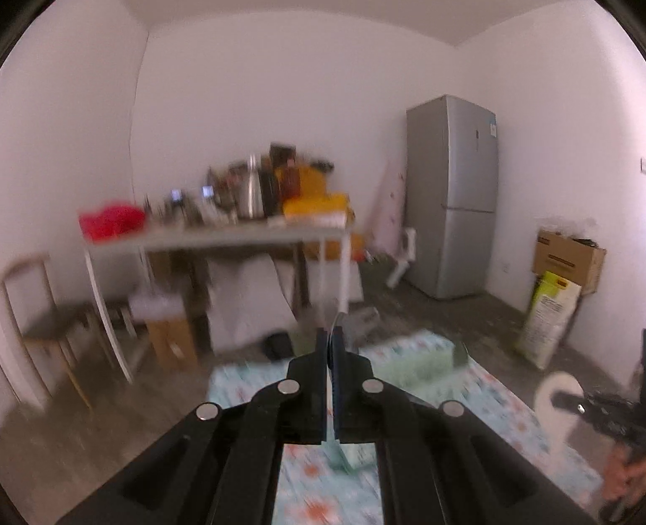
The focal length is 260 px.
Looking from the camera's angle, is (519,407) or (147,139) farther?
(147,139)

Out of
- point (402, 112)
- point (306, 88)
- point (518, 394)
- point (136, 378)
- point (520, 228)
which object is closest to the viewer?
point (518, 394)

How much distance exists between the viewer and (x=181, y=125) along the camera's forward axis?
5.627ft

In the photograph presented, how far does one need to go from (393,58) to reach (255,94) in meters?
1.356

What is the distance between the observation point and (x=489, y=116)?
59.66 inches

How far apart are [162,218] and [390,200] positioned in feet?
5.686

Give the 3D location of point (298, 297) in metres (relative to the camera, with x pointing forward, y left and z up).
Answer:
(1.612, 0.153, -0.217)

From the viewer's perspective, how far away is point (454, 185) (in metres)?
1.631

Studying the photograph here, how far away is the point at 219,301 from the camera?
1.213 meters

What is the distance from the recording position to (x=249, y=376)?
464 millimetres

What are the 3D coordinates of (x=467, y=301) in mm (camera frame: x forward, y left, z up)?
(1890, -1199, -314)

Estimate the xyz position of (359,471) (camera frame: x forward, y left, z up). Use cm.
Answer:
(26.7, -5.0, -28.7)

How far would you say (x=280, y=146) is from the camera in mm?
1595

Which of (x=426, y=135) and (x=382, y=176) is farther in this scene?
(x=382, y=176)

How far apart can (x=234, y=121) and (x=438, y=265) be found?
6.500ft

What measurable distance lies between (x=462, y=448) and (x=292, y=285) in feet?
4.883

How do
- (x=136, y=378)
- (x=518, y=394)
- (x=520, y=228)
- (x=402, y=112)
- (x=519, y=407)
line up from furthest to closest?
(x=402, y=112) → (x=520, y=228) → (x=136, y=378) → (x=518, y=394) → (x=519, y=407)

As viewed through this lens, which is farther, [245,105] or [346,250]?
[245,105]

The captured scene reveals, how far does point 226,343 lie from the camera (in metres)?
1.288

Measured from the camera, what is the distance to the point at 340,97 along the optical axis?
1.886 m

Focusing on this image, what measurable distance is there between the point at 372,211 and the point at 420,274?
2.280 feet

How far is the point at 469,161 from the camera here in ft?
5.259

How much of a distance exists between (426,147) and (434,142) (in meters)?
0.101
